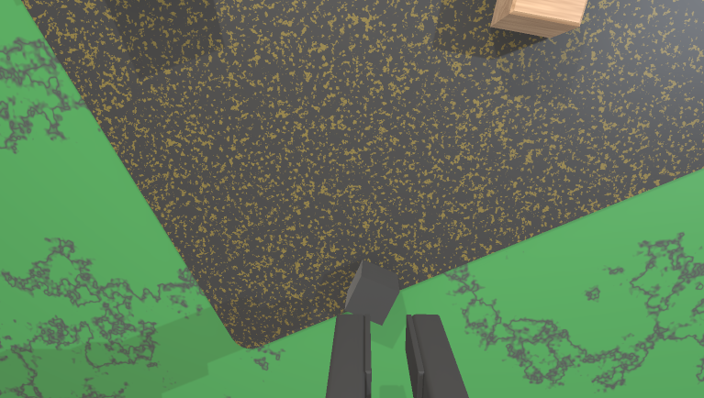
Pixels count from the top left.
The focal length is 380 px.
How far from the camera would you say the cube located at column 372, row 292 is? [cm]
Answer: Roughly 19.9 centimetres
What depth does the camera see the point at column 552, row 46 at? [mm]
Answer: Roughly 186 millimetres
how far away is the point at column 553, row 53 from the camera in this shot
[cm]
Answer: Roughly 18.6 centimetres
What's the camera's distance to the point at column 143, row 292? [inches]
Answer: Roughly 9.2 inches
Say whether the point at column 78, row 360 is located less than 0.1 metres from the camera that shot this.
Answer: No
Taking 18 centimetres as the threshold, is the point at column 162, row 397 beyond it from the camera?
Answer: Yes
